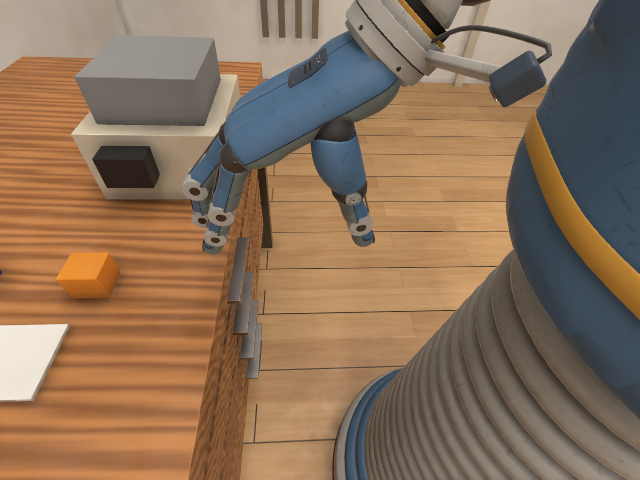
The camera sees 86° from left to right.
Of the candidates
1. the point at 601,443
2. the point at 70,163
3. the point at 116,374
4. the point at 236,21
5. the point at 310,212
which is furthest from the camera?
the point at 236,21

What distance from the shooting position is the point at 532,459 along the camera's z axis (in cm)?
38.8

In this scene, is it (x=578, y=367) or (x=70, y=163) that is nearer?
(x=578, y=367)

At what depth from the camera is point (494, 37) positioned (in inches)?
113.42

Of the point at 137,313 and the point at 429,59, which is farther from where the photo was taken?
the point at 137,313

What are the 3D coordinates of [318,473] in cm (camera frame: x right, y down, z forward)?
(-0.5, 73.3, 108.2)

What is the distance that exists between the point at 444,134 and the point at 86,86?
2419mm

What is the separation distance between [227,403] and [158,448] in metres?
0.33

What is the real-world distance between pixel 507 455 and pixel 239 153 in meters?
0.47

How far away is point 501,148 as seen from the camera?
2.42 m

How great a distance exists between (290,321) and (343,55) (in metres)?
1.26

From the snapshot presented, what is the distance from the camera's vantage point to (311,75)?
0.29m

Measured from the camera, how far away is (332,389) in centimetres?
125.8

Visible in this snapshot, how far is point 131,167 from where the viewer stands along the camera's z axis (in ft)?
1.85

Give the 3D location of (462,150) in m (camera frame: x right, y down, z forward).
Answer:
(0.986, -0.620, 2.385)

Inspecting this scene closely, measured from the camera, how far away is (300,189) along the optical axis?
2.02 metres

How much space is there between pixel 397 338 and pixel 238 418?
0.77 meters

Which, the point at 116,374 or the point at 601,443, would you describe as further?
the point at 116,374

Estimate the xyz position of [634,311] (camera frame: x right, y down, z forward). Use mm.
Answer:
(209, 48, 229)

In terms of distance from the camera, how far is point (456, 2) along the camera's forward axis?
0.796 ft

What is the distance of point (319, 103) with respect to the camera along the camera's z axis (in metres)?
0.28

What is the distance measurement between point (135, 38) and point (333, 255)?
121.4 cm

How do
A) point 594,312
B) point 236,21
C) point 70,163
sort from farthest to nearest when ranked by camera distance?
point 236,21 > point 70,163 > point 594,312
